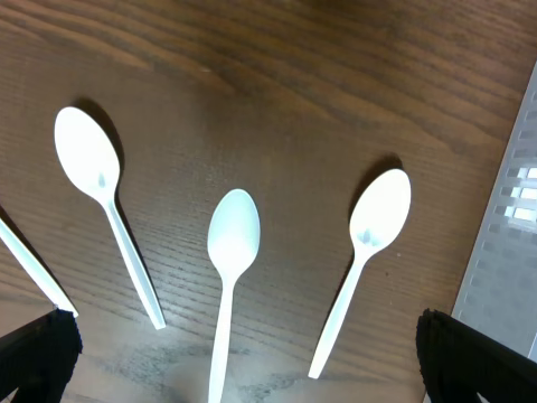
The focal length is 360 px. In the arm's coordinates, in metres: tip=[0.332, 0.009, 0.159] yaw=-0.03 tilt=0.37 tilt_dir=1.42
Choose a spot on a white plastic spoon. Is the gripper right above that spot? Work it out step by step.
White plastic spoon: pixel (234, 230)
Spot straight below the gripper: (231, 229)
Offset right in the image ≈ 0.002 m
Offset up in the image ≈ 0.000 m
Image right, in the arm's axes = (cos(yaw), sin(yaw)) = (cos(-0.03), sin(-0.03)) = (1.000, -0.030)
Image up, in the arm's axes = (-sin(yaw), cos(yaw)) = (0.030, 1.000)
Move = offset right · image right + offset up · image up = 0.002 · (1.000, -0.030) + 0.000 · (0.030, 1.000) = (0.002, 0.000) m
Goal = tip + move = (0.332, 0.009) + (0.002, 0.000) = (0.334, 0.009) m
Length of the move = √(0.002² + 0.000²) = 0.002 m
Lined up (within 0.02 m)? 0.002 < 0.02, so yes
